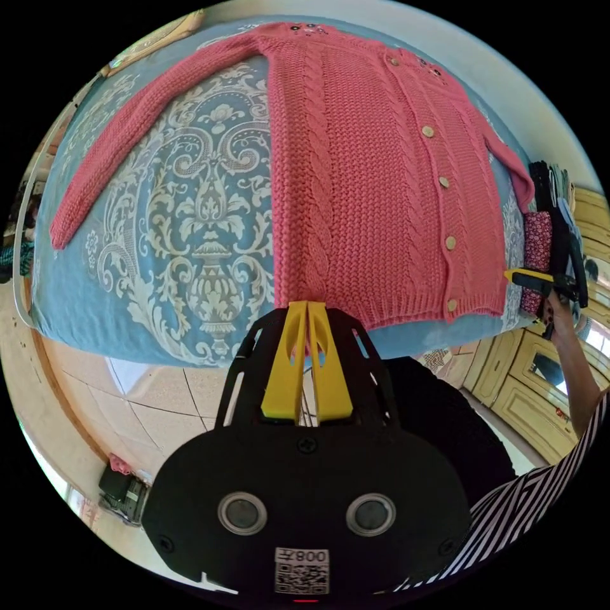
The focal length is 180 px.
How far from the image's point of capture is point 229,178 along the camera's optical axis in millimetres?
161

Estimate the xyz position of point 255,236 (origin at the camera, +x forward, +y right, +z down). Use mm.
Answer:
(185, -60, -83)

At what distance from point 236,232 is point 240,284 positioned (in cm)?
6.0

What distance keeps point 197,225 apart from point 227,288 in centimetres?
8.4

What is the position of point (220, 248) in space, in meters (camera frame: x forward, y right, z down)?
(0.181, -0.100, -0.071)

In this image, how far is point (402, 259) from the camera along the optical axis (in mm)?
211

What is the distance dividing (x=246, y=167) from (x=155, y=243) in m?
0.141

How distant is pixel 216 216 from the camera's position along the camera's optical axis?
171mm

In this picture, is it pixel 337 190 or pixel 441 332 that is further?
pixel 441 332

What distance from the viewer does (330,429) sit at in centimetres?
5.1

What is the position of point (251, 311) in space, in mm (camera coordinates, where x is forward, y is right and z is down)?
(203, -66, 1)

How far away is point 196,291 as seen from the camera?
18.5 cm

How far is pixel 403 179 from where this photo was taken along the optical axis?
18.2cm

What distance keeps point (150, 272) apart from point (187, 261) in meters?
0.056

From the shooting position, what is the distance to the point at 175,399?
820 mm

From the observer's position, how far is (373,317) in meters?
0.218

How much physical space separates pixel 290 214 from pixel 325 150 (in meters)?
0.096

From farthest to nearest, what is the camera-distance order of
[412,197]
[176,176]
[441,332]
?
[441,332], [412,197], [176,176]

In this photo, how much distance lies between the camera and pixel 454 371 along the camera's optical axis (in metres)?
1.240

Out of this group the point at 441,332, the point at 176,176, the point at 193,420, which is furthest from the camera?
the point at 193,420

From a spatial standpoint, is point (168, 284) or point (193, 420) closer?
point (168, 284)

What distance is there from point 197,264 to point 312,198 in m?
0.149

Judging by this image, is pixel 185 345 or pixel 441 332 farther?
pixel 441 332
